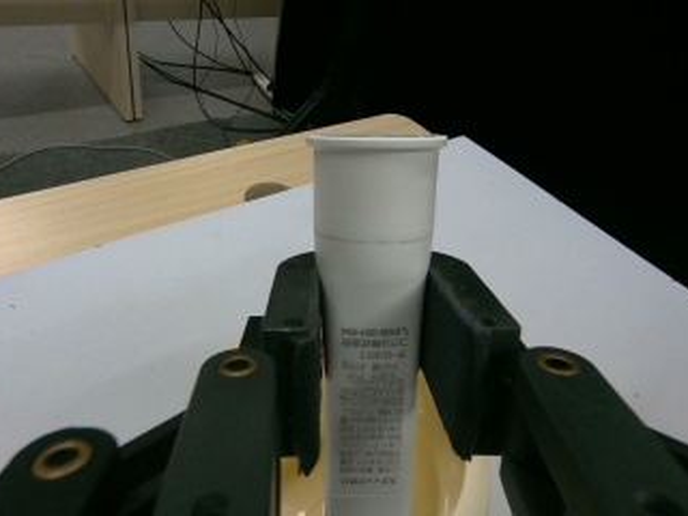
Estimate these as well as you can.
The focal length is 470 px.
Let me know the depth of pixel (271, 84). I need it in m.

1.719 m

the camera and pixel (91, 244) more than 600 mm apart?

no

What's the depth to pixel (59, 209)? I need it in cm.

34.4 cm

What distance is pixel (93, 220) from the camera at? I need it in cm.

34.3 cm

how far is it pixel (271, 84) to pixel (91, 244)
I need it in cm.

153.2 cm

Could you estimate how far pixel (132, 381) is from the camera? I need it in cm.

24.1 cm

